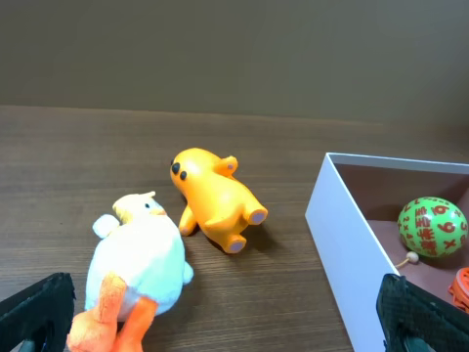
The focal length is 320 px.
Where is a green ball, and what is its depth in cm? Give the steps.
Location: (432, 219)
Opposite edges: (432, 197), (432, 256)
Apparent span = 256 − 197 = 59 px
Real span ≈ 6.3 cm
Depth = focal length × real span ÷ apparent span = 320 × 6.3 ÷ 59 = 34.2 cm
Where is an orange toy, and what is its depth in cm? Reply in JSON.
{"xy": [223, 208], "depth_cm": 30.6}
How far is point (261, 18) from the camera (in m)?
0.535
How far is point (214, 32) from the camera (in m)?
0.537
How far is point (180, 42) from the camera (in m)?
0.538
